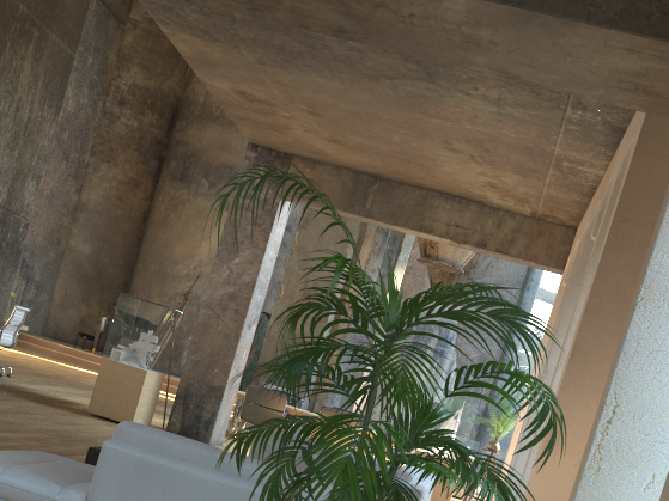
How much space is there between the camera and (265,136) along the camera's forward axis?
1329 cm

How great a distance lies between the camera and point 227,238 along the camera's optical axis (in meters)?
13.7

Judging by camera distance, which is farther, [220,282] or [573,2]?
[220,282]

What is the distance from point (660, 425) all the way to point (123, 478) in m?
2.31

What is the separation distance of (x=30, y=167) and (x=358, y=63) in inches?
136

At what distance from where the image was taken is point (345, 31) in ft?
22.5

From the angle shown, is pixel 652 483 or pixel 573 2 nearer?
pixel 652 483

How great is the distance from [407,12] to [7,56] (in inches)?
91.0

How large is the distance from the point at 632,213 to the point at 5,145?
404 centimetres

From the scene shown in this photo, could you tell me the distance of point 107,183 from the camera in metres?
29.0

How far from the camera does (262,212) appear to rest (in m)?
13.7

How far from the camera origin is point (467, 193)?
42.7ft

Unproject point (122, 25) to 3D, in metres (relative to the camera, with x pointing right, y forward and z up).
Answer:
(-5.55, 29.00, 5.75)

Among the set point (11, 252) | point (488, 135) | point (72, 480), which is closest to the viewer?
point (72, 480)

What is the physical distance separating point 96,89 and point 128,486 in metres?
24.7

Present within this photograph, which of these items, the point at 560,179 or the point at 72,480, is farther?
the point at 560,179

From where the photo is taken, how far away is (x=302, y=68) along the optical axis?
33.0ft

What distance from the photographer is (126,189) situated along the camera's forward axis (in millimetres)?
29273

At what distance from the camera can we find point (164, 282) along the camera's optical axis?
2793 cm

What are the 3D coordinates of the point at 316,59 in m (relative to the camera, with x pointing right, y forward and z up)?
(-0.16, 9.66, 1.62)

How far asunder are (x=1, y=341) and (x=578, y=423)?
9.85m

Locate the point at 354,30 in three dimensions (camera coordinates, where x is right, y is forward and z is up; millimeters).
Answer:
(118, 6785, 1305)

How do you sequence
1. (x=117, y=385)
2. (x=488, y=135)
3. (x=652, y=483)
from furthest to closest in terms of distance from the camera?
(x=117, y=385) > (x=488, y=135) > (x=652, y=483)
